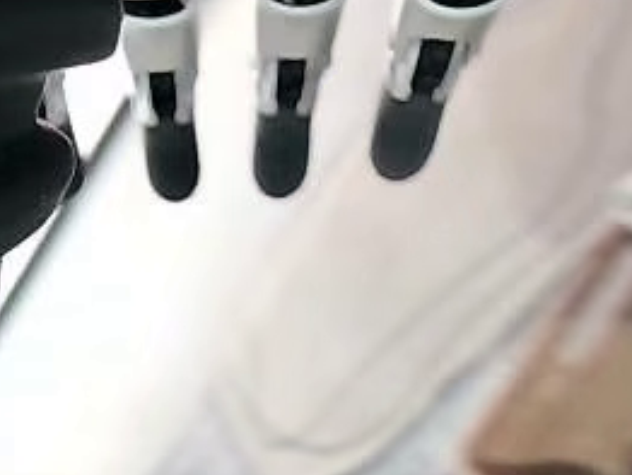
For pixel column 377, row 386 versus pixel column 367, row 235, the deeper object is pixel column 367, row 235.
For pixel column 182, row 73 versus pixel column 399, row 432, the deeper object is pixel column 399, row 432.
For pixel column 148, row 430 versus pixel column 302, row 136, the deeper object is pixel column 148, row 430.
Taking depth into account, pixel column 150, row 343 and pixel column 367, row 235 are 502 millimetres apart.
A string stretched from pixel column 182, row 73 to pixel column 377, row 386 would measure 817 millimetres.
